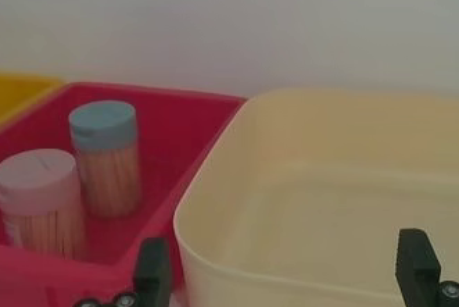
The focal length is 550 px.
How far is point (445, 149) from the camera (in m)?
0.413
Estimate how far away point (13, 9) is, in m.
0.510
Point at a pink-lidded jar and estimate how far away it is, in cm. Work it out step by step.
Pixel: (38, 181)
Endpoints: (2, 211), (80, 200)
Span in pixels = sqrt((80 - 2)**2 + (211 - 200)**2) = 79 px
Actual span ~ 4.3 cm
Distance from the camera = focal length * actual span / span in pixels = 550 * 4.3 / 79 = 29.9 cm
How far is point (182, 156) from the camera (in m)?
0.452
